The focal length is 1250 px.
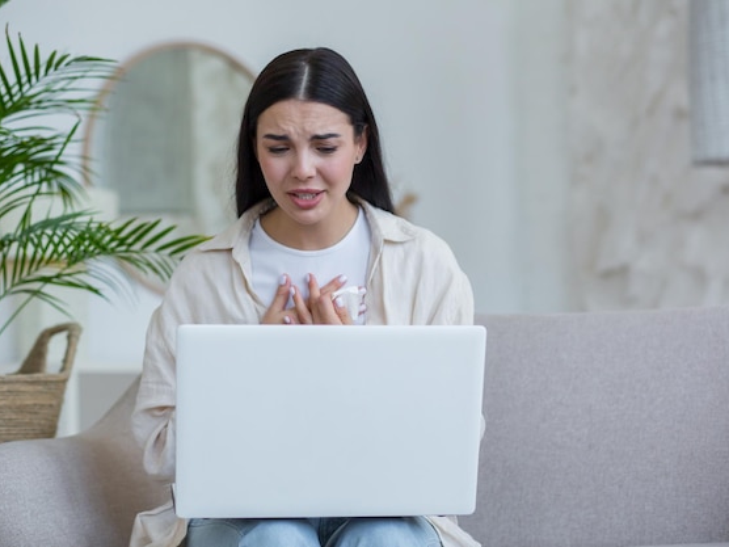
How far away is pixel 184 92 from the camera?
13.7ft

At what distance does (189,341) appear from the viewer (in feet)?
4.90

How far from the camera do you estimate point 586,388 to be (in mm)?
2205

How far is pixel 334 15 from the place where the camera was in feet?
13.9

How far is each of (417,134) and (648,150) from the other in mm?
847

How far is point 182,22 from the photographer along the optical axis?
13.7 feet

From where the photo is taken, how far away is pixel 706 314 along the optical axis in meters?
2.25

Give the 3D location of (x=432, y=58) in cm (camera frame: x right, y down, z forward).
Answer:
(23, -74, 430)

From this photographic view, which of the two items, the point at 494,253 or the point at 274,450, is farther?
the point at 494,253

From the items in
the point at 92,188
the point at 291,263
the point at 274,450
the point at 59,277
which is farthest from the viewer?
the point at 92,188

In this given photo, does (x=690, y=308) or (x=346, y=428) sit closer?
(x=346, y=428)

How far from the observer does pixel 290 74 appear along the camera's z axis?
1885 millimetres

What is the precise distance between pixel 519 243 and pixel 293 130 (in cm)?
257

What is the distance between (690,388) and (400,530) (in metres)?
0.77

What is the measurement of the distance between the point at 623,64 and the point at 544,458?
2077 millimetres

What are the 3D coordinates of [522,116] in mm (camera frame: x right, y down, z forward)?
(546, -544, 4326)

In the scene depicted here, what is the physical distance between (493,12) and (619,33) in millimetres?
531

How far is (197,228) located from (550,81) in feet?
4.29

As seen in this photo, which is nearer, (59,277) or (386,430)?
(386,430)

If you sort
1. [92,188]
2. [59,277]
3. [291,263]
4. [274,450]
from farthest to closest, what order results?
1. [92,188]
2. [59,277]
3. [291,263]
4. [274,450]

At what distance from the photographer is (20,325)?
3.86 metres

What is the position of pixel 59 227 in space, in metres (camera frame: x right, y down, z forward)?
(-0.63, -0.09, 2.57)

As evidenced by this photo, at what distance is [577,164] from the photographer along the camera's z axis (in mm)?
4194
